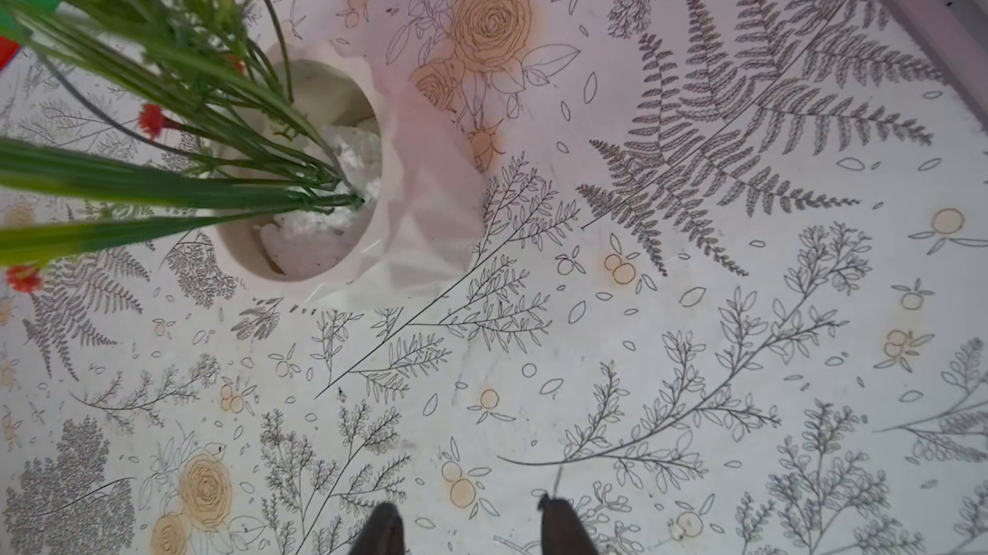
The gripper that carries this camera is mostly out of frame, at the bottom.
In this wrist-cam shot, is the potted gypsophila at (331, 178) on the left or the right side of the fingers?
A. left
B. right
A
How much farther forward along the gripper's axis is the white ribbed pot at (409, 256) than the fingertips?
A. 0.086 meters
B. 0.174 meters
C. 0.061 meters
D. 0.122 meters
A
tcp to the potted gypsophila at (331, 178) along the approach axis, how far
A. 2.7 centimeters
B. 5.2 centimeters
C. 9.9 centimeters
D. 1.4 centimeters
C
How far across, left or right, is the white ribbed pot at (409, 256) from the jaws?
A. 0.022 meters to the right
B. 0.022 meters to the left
B
